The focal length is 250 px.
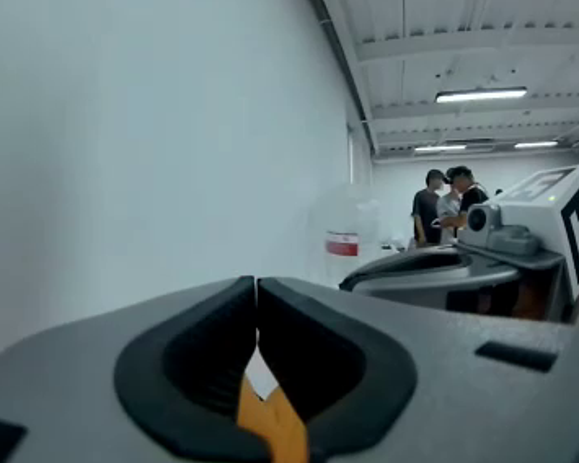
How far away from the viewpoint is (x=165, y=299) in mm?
94

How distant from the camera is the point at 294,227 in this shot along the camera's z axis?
1144 mm

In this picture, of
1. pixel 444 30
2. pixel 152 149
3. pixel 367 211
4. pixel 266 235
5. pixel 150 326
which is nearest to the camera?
pixel 150 326

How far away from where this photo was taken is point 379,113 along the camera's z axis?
369.2cm

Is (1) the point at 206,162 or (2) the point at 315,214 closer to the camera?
(1) the point at 206,162

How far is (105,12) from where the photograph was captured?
242 millimetres

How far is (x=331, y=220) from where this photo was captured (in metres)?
1.199

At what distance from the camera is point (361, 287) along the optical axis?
0.488ft

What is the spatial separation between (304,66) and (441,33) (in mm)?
1747

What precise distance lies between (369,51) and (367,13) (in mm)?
476

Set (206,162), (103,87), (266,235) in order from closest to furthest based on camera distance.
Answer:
(103,87) < (206,162) < (266,235)

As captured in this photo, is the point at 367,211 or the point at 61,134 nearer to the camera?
the point at 61,134

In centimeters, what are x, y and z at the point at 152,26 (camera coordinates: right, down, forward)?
(-28.1, -41.1, 33.9)

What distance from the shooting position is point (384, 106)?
362.2 centimetres

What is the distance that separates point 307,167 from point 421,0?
70.44 inches

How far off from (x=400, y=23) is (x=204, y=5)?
2.149 meters

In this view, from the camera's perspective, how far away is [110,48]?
27.7 centimetres

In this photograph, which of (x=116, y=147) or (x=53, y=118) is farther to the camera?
(x=116, y=147)

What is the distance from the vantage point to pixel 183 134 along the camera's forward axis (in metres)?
0.480

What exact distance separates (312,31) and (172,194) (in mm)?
1663

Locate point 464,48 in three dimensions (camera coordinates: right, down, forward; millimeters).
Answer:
(1754, -1587, 1690)

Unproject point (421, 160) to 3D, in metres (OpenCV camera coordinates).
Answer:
(3.193, -1.534, 5.446)

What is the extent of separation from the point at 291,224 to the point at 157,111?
78.1 centimetres
